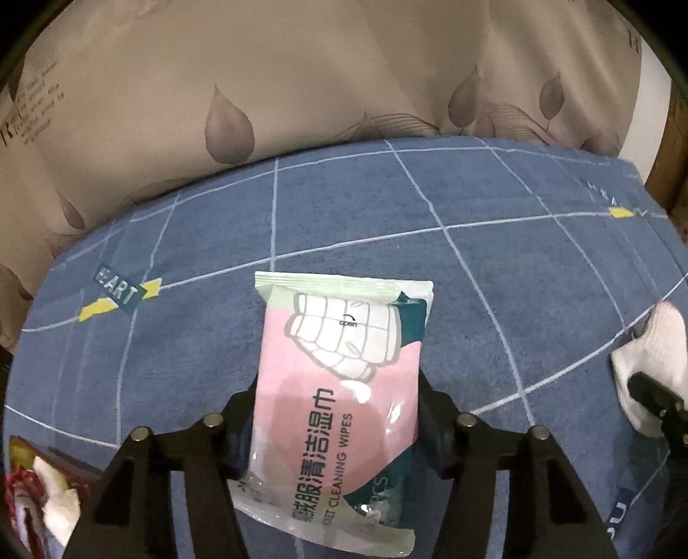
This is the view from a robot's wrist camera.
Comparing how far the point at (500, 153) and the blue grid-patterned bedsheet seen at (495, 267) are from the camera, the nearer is the blue grid-patterned bedsheet seen at (495, 267).
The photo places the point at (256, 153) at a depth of 0.244 m.
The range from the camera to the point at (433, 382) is 0.118 m.
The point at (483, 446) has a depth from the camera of 0.059 m.
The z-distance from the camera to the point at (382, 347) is 0.097 m.
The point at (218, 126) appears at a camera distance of 0.208 m.
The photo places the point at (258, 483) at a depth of 0.070 m.
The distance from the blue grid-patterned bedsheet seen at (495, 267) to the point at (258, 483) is 0.175 m.
